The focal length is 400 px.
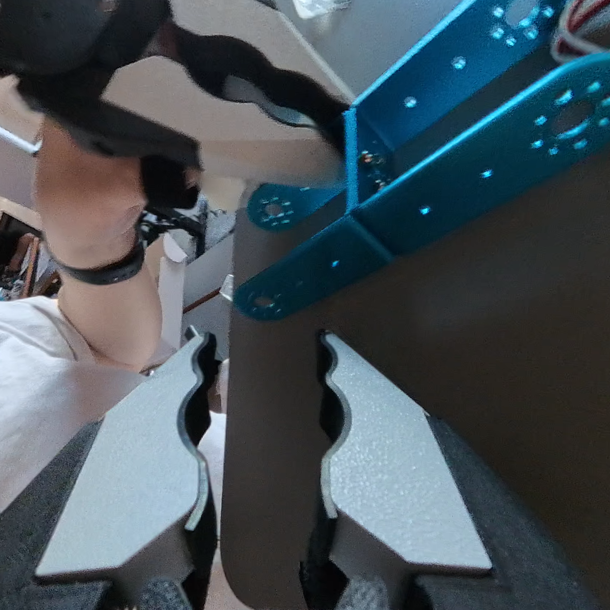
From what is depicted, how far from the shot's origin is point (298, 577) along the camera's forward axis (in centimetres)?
13.4

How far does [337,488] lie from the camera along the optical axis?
0.236 feet

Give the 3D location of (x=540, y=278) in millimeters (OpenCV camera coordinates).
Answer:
(64, -5, 120)

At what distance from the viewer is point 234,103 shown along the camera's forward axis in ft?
0.523

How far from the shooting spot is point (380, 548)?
61 millimetres

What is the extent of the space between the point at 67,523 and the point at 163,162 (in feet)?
0.502

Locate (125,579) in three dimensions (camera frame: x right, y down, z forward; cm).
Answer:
(-2.9, 4.3, 5.4)

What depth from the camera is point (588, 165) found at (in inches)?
4.84

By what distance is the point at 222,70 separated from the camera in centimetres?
18.2

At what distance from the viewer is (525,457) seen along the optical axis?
0.344 ft

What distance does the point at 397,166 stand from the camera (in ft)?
0.562

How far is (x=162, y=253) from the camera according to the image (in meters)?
1.129

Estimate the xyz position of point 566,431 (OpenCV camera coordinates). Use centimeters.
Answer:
(6.4, 3.3, 10.1)

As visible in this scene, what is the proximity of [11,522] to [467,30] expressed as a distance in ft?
0.578

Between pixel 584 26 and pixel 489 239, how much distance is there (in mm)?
64
